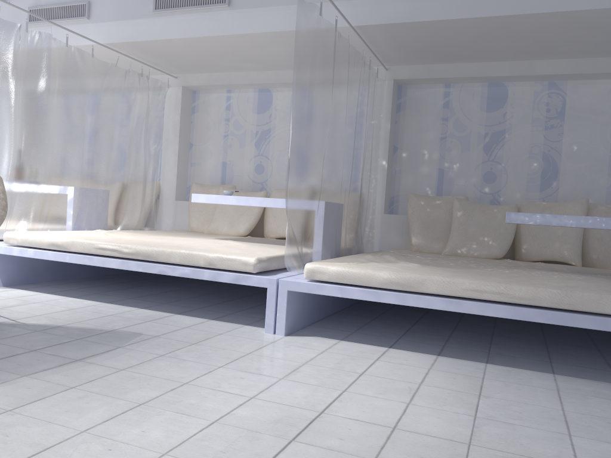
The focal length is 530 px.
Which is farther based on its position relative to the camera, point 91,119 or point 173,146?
point 173,146

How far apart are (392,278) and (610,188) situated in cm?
262

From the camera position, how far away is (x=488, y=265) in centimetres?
335

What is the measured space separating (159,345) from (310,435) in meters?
1.12

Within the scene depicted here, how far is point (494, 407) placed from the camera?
6.33 ft

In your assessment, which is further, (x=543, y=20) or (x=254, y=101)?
(x=254, y=101)

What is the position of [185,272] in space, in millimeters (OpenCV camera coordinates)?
(-686, 248, 3035)

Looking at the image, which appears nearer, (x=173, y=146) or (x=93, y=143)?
(x=93, y=143)

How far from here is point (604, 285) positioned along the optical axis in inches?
101

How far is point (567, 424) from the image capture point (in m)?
1.80

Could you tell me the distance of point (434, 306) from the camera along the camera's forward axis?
2.52 meters

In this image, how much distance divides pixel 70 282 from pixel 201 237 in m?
1.07

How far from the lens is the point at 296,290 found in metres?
2.78

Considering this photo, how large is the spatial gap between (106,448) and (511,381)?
166 cm

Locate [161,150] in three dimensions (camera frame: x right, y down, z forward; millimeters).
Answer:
(-1575, -858, 5783)

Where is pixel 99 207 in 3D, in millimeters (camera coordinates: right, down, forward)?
(-1798, -185, 4616)

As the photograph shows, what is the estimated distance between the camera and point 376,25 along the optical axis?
3.69 m

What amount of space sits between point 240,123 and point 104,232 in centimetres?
205

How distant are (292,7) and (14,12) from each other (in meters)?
2.85

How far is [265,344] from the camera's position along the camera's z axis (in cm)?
260

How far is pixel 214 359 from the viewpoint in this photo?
7.50 ft

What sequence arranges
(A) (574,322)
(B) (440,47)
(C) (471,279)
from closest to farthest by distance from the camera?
(A) (574,322), (C) (471,279), (B) (440,47)

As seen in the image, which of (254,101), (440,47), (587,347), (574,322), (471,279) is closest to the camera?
(574,322)
